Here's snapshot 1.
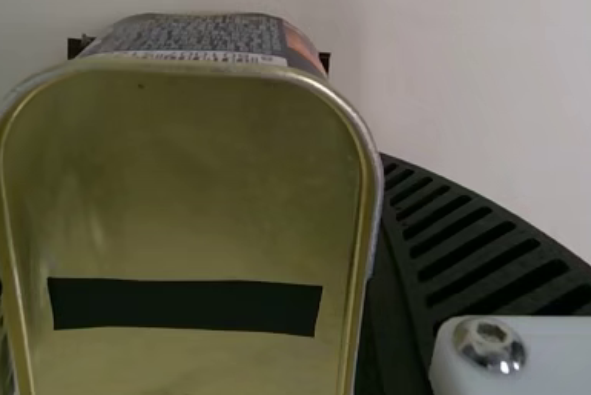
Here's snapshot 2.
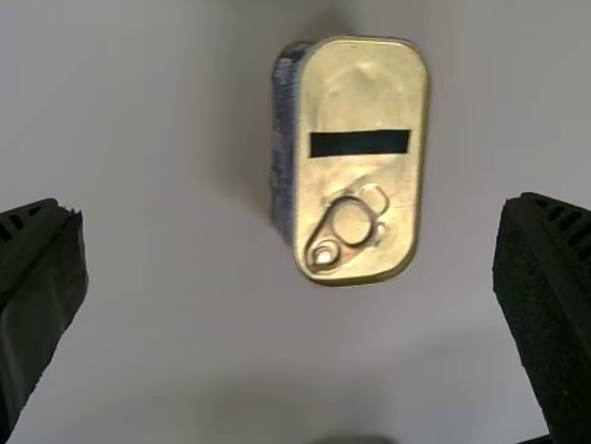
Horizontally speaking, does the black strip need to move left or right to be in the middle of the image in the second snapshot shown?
left
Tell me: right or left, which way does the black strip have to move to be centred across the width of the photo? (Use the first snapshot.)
right
